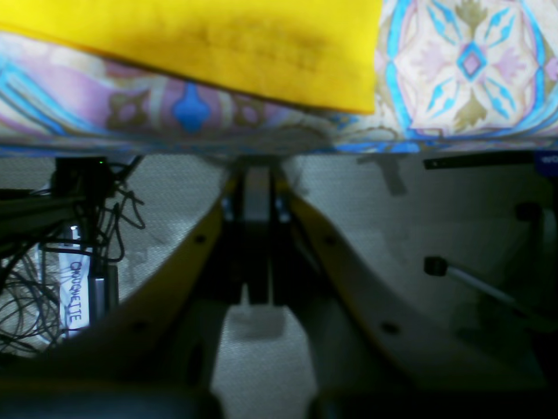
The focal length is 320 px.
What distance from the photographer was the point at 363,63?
13.3 centimetres

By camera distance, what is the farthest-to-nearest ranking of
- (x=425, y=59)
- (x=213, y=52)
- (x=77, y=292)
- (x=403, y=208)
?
(x=403, y=208), (x=77, y=292), (x=425, y=59), (x=213, y=52)

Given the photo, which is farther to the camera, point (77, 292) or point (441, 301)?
point (441, 301)

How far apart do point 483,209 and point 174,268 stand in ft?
4.060

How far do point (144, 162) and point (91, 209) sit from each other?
174 mm

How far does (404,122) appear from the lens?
0.475ft

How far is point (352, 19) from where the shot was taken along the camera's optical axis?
130mm

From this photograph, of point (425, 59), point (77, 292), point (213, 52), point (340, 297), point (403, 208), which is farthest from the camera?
point (403, 208)

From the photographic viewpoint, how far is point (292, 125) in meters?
0.131

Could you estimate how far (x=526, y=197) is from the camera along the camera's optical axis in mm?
1135

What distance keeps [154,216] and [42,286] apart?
0.954 ft

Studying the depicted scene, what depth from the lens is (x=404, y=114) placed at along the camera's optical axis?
14.3 cm

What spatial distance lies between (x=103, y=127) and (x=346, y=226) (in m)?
0.892

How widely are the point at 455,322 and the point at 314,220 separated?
1.216 metres

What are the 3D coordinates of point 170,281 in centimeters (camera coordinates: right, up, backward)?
(-2.4, -1.6, -6.8)

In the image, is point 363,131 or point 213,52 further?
point 363,131

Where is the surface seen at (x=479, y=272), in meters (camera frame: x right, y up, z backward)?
(0.673, -0.213, -1.103)

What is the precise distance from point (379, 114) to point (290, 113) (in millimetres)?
41

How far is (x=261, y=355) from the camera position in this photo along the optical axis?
88.1cm

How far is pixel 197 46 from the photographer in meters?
0.113

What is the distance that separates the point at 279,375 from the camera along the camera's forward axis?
0.899 meters

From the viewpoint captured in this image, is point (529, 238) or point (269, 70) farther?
point (529, 238)

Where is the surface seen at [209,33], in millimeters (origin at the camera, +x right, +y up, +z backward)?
(-25, 63, -113)
